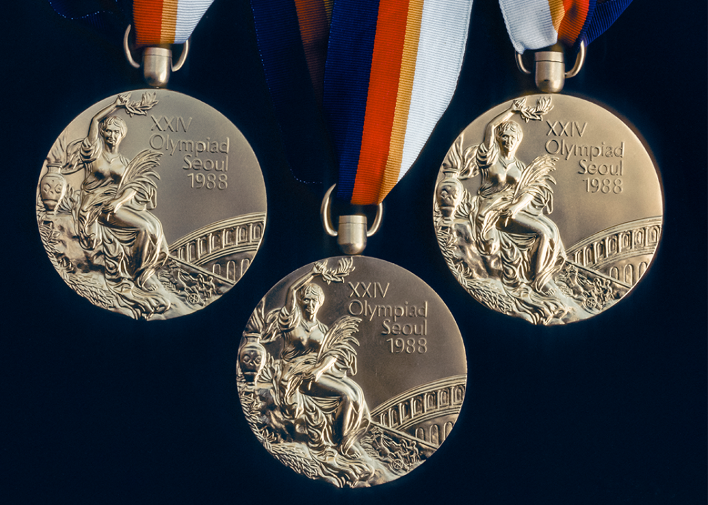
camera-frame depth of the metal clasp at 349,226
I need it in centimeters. About 22.2 centimeters from the camera.
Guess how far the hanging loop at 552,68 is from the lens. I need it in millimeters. Its depth is about 228 millimeters.
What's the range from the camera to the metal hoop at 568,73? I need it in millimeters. 231 millimeters or so.
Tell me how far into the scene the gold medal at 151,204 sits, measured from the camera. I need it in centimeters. It's roughly 22.6 centimeters from the lens.
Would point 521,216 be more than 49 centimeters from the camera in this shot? No.
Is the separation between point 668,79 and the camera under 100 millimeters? No.
